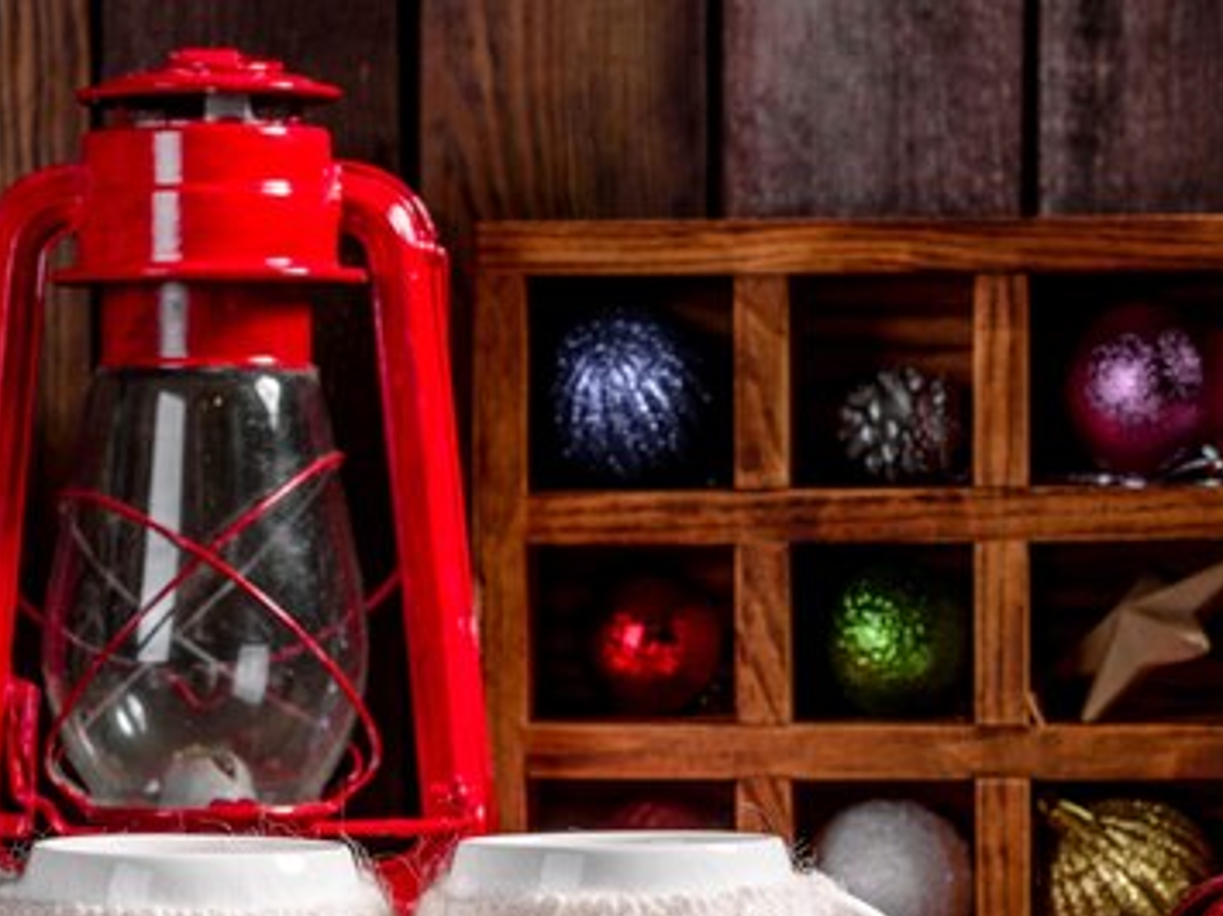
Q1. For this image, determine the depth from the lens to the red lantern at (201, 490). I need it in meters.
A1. Its depth is about 1.265 m.

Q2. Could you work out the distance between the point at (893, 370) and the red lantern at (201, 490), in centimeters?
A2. That's roughly 22.5 cm.

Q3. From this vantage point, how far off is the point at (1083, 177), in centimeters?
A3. It's roughly 141.1 cm from the lens.

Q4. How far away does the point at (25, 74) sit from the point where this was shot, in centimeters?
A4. It's 141.7 cm away.

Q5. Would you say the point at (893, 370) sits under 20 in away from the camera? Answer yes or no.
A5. No

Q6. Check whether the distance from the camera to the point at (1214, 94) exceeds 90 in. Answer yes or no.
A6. No

